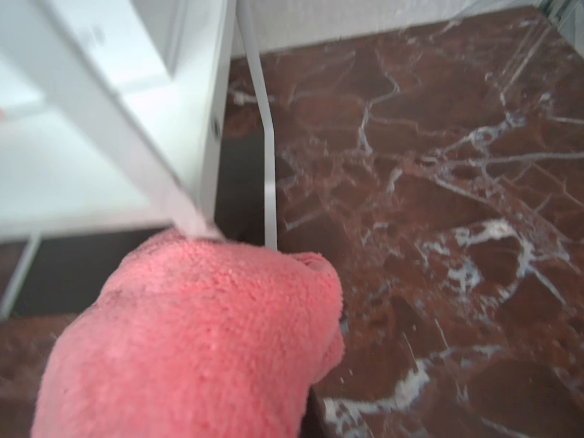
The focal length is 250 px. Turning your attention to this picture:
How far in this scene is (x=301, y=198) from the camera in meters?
0.281

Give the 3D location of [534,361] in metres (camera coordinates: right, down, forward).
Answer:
(0.182, 0.100, 0.198)

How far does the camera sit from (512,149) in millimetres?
283

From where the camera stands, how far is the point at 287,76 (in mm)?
380

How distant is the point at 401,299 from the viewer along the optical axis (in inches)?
8.85

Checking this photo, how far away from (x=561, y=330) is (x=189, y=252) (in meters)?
0.284

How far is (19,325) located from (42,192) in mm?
276

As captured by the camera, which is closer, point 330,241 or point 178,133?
point 178,133

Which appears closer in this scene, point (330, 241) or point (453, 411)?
point (453, 411)

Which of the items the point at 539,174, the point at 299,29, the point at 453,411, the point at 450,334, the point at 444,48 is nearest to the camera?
the point at 453,411

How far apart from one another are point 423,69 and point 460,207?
205 millimetres

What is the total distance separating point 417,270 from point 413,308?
0.033 m

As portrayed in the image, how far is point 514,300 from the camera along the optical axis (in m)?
0.217

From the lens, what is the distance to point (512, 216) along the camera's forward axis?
0.819 feet

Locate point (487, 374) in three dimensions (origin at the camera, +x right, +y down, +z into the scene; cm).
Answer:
(14.8, 11.0, 19.6)

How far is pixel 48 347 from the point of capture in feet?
0.756

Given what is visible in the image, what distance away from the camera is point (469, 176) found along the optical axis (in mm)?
274

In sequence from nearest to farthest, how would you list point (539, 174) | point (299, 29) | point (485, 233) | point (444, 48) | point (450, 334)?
point (450, 334), point (485, 233), point (539, 174), point (444, 48), point (299, 29)

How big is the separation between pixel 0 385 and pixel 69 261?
11.9cm

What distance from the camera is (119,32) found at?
3.73 inches

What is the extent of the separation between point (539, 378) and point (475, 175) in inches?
6.76

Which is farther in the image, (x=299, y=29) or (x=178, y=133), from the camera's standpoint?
(x=299, y=29)

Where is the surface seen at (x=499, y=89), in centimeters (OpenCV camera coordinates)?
(25.4, -14.8, 32.2)
